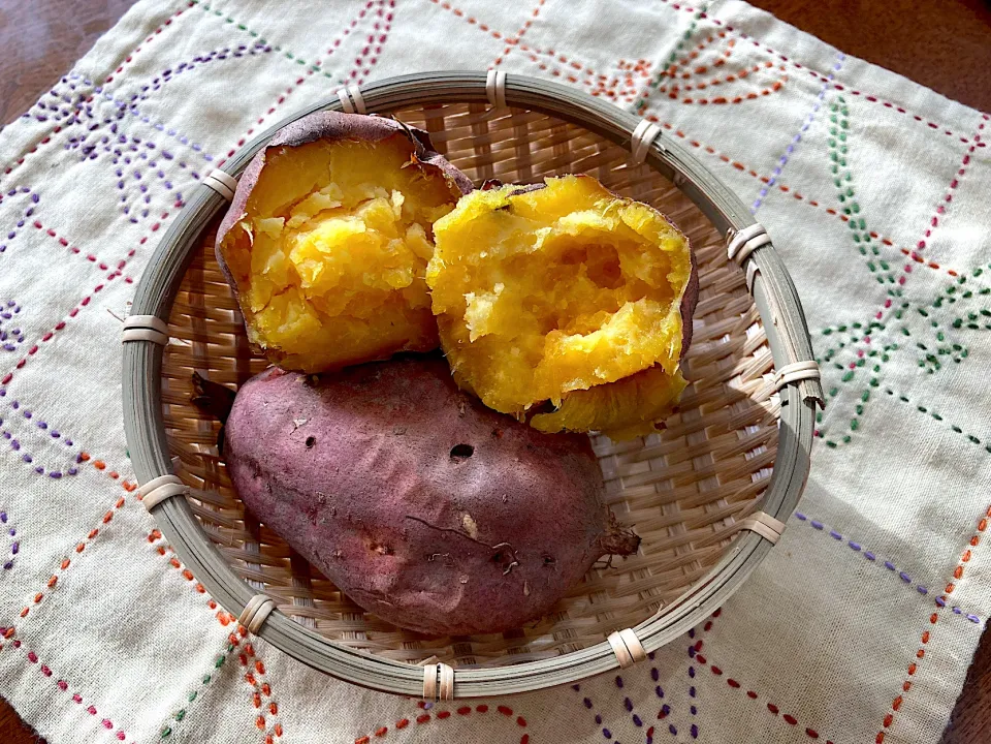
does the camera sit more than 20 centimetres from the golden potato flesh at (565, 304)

yes

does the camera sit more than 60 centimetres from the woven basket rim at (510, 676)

no

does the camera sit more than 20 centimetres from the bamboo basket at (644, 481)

yes

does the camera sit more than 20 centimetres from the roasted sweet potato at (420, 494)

yes

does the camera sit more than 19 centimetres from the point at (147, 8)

yes

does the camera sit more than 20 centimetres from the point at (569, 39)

yes

